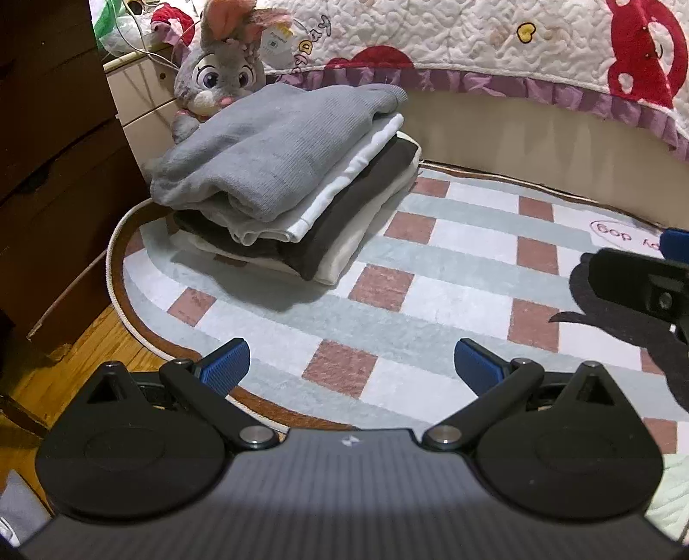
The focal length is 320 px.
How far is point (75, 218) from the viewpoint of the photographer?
0.342m

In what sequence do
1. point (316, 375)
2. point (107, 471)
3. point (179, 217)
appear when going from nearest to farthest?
point (107, 471) < point (316, 375) < point (179, 217)

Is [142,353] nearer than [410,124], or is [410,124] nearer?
[142,353]

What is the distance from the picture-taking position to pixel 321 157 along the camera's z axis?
388 millimetres

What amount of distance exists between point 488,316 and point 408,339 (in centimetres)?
10.2

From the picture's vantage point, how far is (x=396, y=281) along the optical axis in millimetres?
416

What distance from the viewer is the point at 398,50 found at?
516mm

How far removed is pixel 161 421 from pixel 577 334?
1.378 feet

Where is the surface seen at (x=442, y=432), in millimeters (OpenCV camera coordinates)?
(21, 34, 64)

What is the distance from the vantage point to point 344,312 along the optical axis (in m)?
0.390

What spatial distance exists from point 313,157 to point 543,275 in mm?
349

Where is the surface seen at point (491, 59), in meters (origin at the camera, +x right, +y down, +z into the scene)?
(0.261, -0.398, 0.447)

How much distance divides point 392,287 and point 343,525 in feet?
1.223

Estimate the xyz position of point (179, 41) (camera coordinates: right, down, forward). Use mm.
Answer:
(-394, -555, 527)

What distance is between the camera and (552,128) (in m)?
0.485

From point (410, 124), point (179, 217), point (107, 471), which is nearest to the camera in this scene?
point (107, 471)

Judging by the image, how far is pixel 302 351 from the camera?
1.167 feet

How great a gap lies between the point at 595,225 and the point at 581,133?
7.14 inches

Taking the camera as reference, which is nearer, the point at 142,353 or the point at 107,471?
the point at 107,471

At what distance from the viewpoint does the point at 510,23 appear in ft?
1.259

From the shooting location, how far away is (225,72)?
0.524m

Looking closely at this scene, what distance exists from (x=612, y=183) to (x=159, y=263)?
0.861 m

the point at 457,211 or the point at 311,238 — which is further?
the point at 457,211
